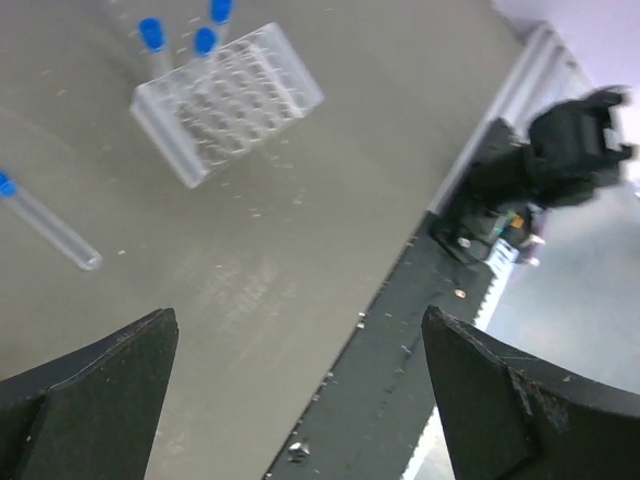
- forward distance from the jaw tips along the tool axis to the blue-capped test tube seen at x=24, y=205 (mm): 130
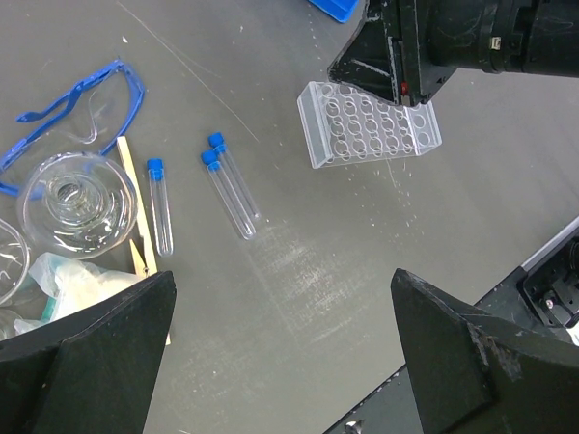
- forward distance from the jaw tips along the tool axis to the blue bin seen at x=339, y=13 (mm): 359
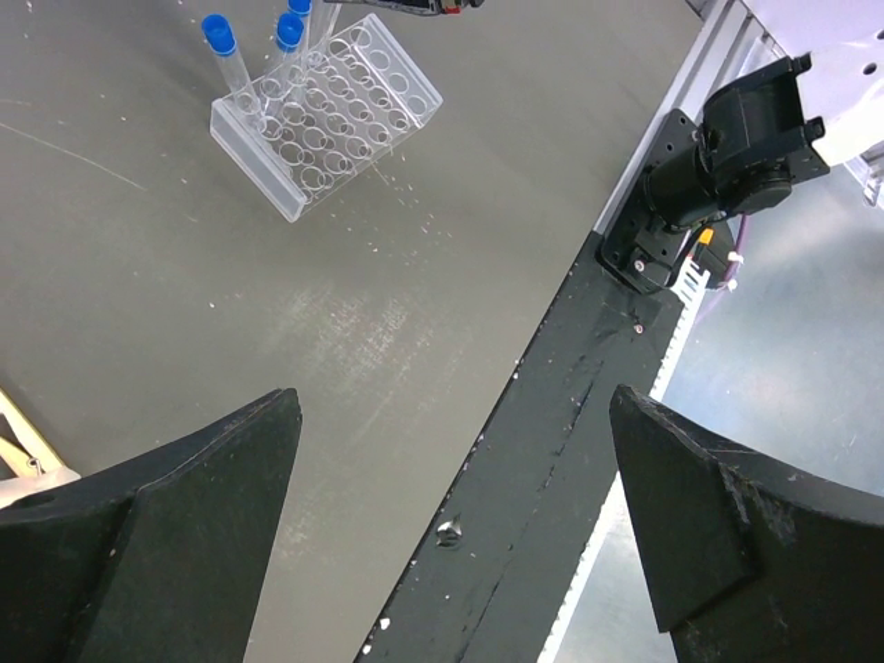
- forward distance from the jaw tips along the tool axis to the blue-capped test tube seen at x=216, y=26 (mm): 198
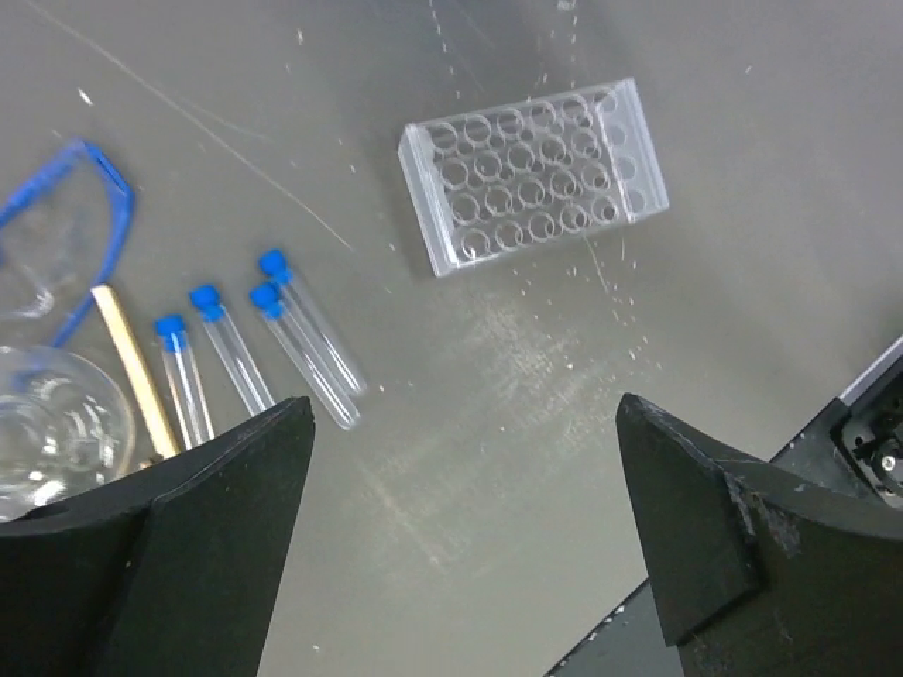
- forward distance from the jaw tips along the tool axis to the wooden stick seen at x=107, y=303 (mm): 101
